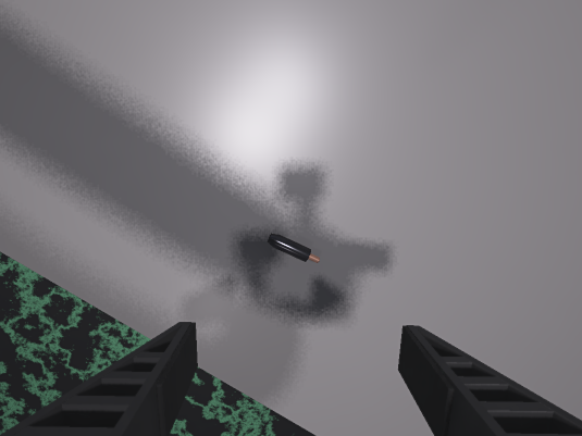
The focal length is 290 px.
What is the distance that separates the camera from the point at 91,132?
22.8 centimetres

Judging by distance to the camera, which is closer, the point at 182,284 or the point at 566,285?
the point at 182,284

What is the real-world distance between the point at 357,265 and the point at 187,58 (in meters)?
0.22

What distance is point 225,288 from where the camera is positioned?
26.1 centimetres

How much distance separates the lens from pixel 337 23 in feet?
0.73

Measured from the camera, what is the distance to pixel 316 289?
0.27 metres

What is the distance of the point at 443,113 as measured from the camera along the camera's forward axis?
24.2 cm

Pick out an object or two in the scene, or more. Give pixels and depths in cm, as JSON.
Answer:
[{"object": "plug", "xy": [292, 248], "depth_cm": 24.4}]

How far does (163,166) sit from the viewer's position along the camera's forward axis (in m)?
0.24

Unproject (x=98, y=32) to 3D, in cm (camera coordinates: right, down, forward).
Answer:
(-14.5, -14.0, 21.4)

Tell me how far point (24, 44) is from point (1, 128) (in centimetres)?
6.7

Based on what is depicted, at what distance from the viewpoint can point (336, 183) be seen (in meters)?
0.25

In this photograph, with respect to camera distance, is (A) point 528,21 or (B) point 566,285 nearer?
(A) point 528,21

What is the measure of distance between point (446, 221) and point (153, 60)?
27.6cm

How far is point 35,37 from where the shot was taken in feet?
0.70

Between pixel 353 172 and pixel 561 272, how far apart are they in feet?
0.73

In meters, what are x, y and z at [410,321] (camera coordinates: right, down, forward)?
(0.114, 0.099, 0.279)
